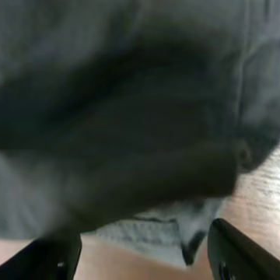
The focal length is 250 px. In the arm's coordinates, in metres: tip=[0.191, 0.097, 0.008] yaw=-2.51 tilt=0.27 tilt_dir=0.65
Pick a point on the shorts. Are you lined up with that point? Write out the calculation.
Shorts: at (90, 101)
Going straight down, the gripper lands at: (154, 197)
Error right in the image ≈ -0.027 m
Error up in the image ≈ 0.042 m
Image right, in the arm's axes = (cos(yaw), sin(yaw)) = (cos(-2.51), sin(-2.51)) = (-0.807, -0.590)
Image up, in the arm's axes = (-sin(yaw), cos(yaw)) = (0.590, -0.807)
Move = error right × image right + error up × image up = -0.027 × (-0.807, -0.590) + 0.042 × (0.590, -0.807) = (0.047, -0.018) m
Target = tip + move = (0.191, 0.097) + (0.047, -0.018) = (0.238, 0.079) m
Length of the move = √(0.047² + (-0.018)²) = 0.050 m
Lined up (within 0.02 m)? 0.050 ≥ 0.02, so no
